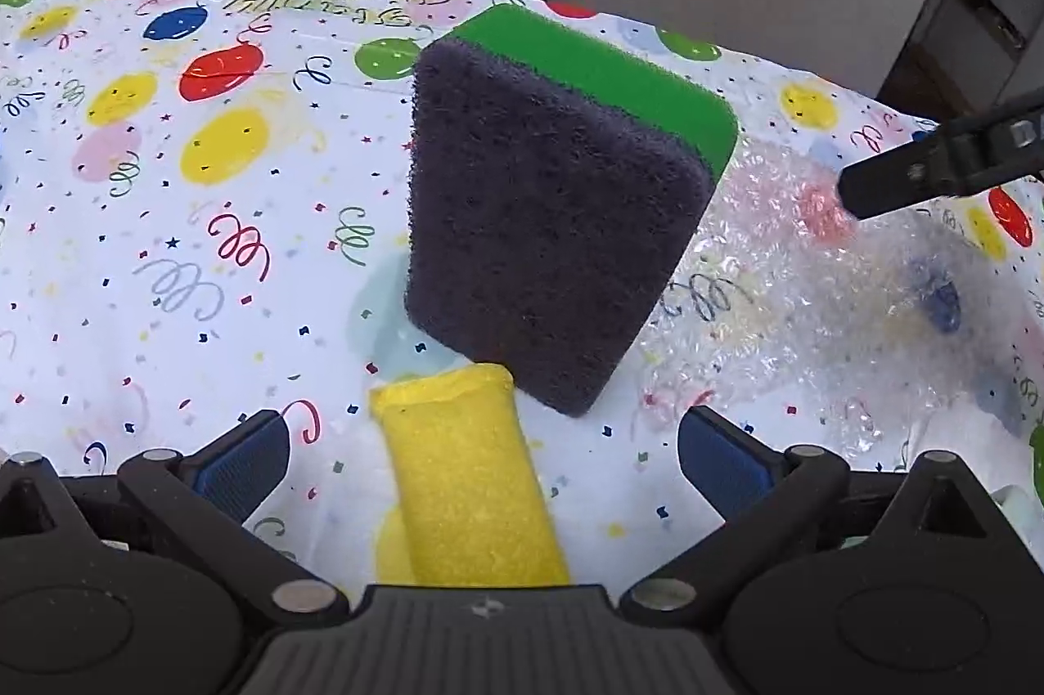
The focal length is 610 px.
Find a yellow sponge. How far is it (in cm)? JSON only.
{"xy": [474, 512], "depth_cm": 15.1}
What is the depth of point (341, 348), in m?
0.193
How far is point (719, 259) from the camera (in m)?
0.235
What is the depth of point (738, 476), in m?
0.104
